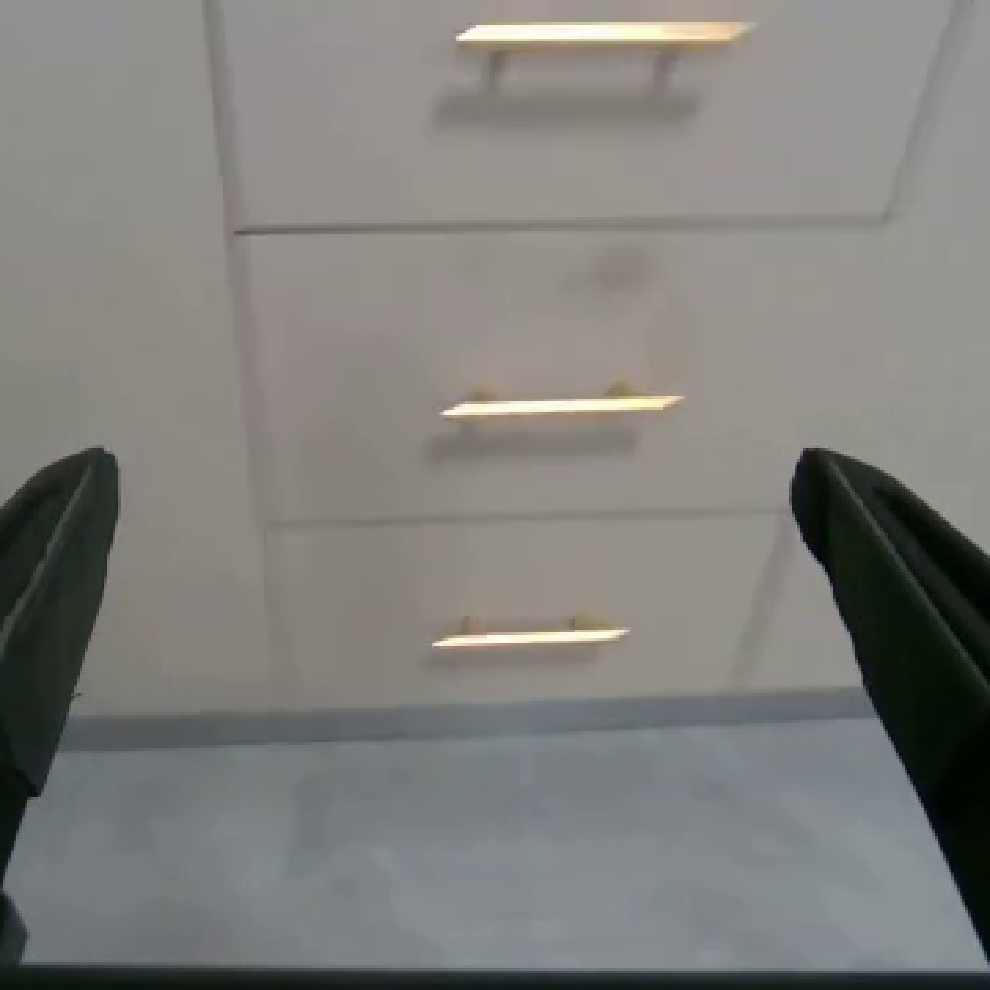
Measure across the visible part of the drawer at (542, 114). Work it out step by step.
Physical span ≈ 39.1 cm
Endpoints: (229, 114), (914, 114)
Apparent span = 914 - 229 = 685 px
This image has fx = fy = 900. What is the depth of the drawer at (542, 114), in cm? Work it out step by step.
Distance = focal length * physical span / apparent span = 900 * 39.1 / 685 = 51.4 cm
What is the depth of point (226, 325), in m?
0.558
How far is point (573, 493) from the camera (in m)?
0.657
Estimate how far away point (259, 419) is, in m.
0.602
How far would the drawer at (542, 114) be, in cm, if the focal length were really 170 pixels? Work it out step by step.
Distance = focal length * physical span / apparent span = 170 * 39.1 / 685 = 9.7 cm
